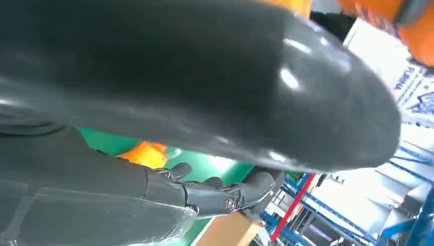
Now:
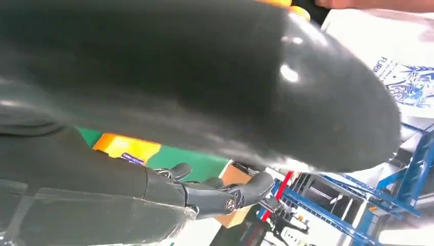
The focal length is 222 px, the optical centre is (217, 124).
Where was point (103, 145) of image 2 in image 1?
hidden
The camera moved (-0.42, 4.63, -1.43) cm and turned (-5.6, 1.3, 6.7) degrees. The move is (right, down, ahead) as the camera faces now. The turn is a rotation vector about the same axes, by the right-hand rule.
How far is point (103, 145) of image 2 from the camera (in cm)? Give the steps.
Match in image 1: hidden, so can't triangulate
Estimated depth ≈ 29.5 cm
